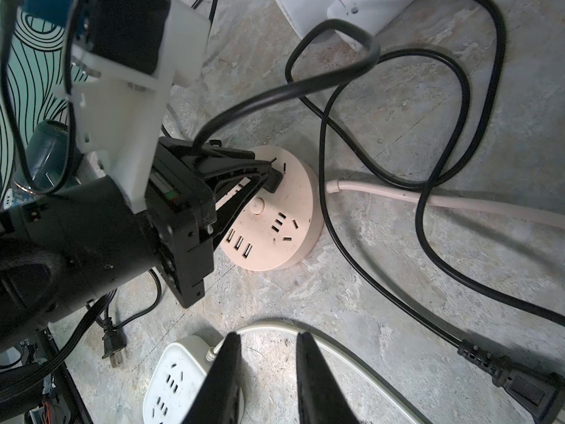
[request] left or right to line up w/ the square white socket block @ <174, 382>?
[reply] Left.
[request] From this vantage point, how far off is the square white socket block @ <174, 382> (centimeters)?
[reply] 25.5 centimeters.
